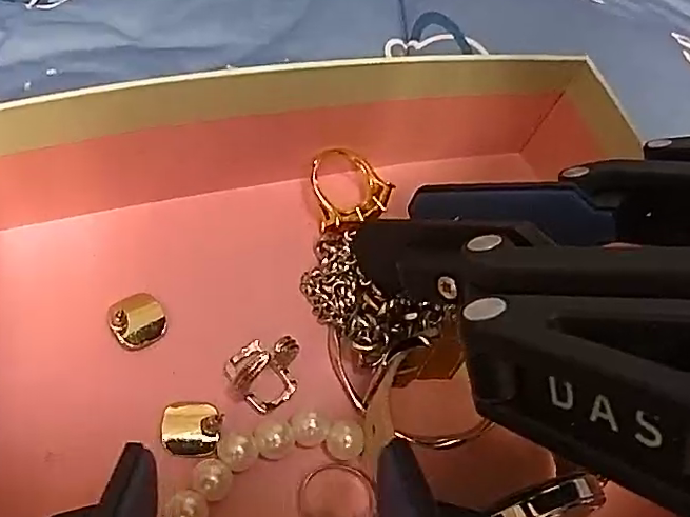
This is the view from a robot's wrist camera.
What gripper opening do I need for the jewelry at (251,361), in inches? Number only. 0.8
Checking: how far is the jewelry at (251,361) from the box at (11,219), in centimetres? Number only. 7.4
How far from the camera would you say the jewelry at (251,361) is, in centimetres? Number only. 16.0
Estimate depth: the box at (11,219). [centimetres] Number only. 16.2
